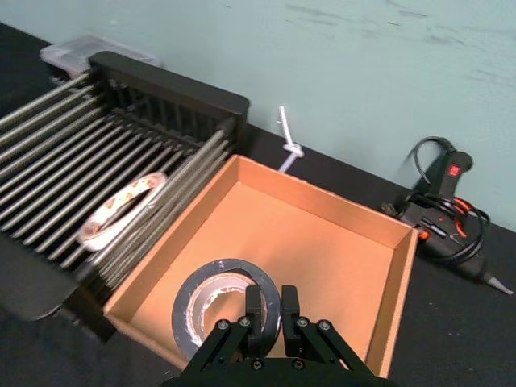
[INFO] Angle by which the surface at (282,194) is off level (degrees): 87 degrees
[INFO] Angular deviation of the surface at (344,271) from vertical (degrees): 89 degrees
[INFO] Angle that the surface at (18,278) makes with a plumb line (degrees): 88 degrees
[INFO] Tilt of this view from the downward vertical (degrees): 42 degrees
